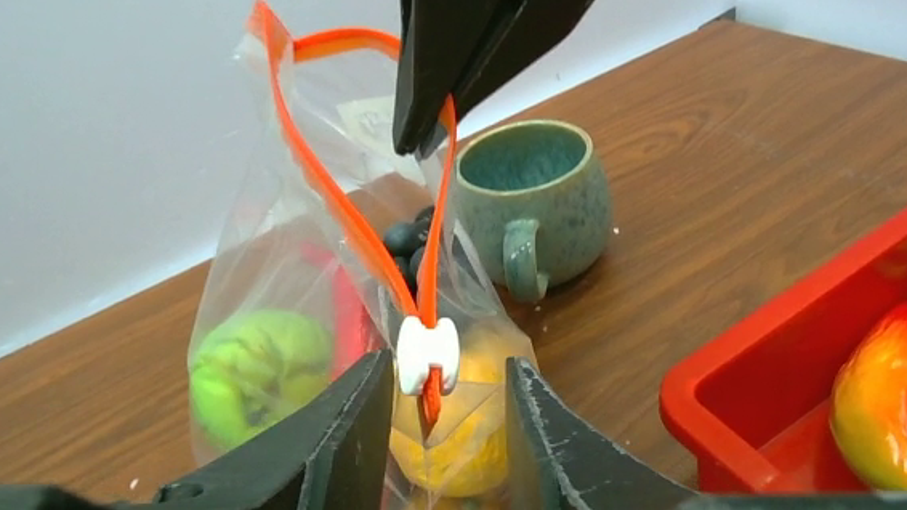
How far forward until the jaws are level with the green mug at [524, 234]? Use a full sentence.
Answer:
Looking down the gripper's axis, the fingertips are behind the green mug at [524, 234] by 17.8 cm.
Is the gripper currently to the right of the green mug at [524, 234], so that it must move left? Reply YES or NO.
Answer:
NO
